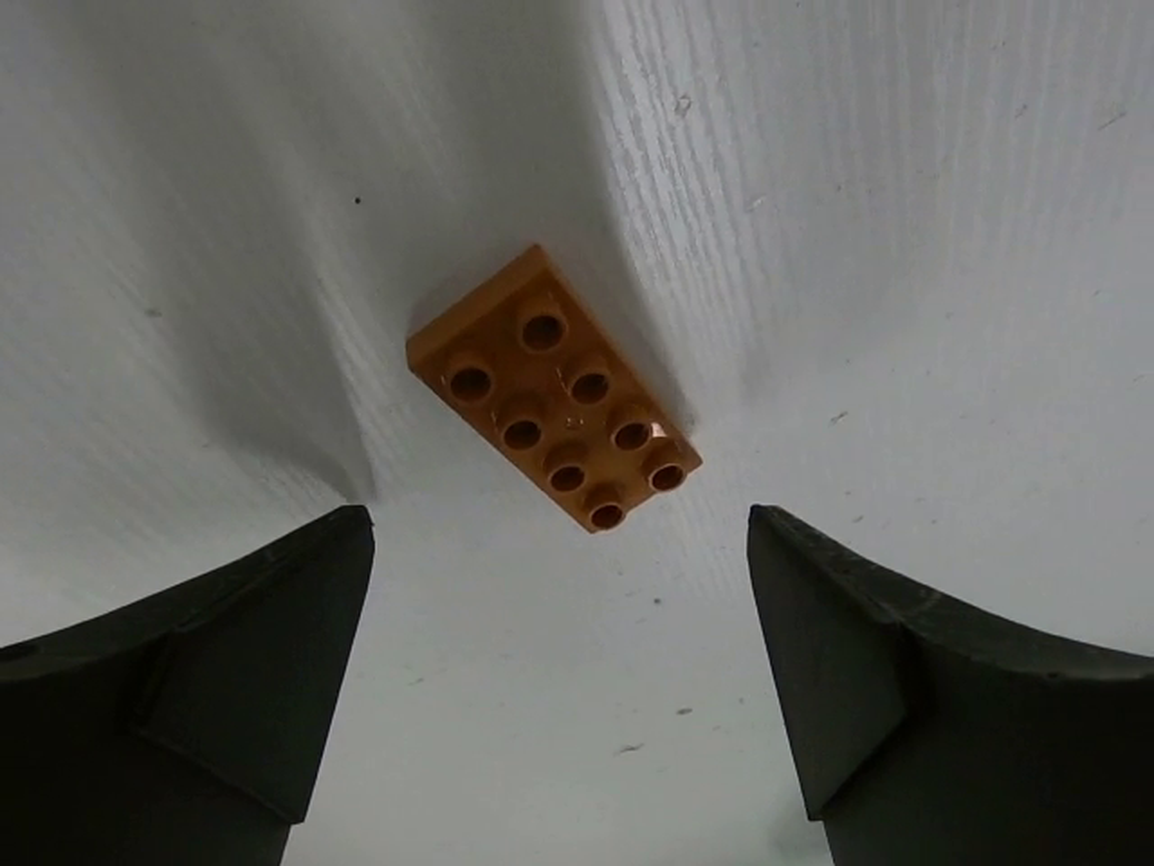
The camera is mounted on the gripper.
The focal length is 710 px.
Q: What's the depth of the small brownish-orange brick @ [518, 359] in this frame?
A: 13.0 cm
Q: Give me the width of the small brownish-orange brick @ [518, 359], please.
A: 2.9 cm
